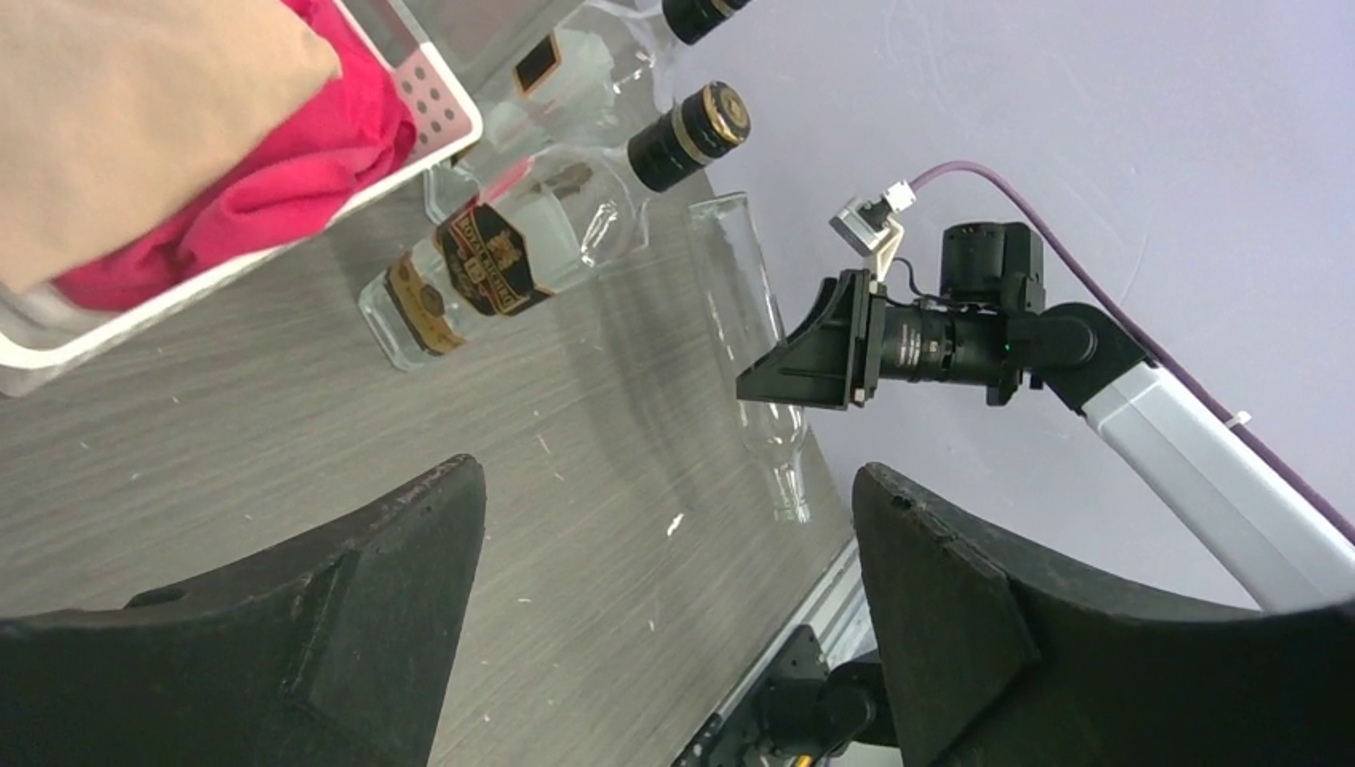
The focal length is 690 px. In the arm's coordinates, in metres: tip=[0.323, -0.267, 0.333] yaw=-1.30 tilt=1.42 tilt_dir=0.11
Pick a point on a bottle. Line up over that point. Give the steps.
Bottle: at (552, 222)
Where the gripper would land: (218, 625)
Offset right in the image ~ 0.045 m
Offset up in the image ~ 0.171 m
Image right, in the arm's axes = (cos(yaw), sin(yaw)) = (cos(-1.30), sin(-1.30)) = (0.267, -0.964)
Image up, in the arm's axes = (-sin(yaw), cos(yaw)) = (0.964, 0.267)
Move = offset right * image right + offset up * image up = 0.045 * (0.267, -0.964) + 0.171 * (0.964, 0.267) = (0.177, 0.002) m
Target = tip + move = (0.323, -0.267) + (0.177, 0.002) = (0.500, -0.265) m
Distance to move = sqrt(0.177**2 + 0.002**2) = 0.177 m
Lined up already (within 0.02 m)? 0.177 >= 0.02, so no
